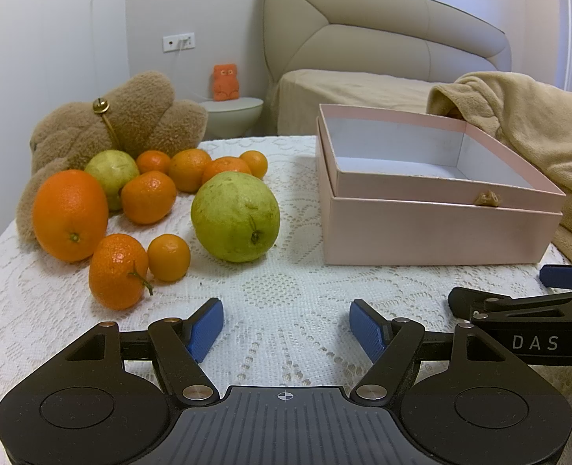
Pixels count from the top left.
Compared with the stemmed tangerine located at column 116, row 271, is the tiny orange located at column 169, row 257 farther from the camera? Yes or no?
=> yes
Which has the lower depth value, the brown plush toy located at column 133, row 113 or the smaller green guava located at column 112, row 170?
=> The smaller green guava is nearer.
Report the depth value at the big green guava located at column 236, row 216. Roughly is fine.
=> Around 7 in.
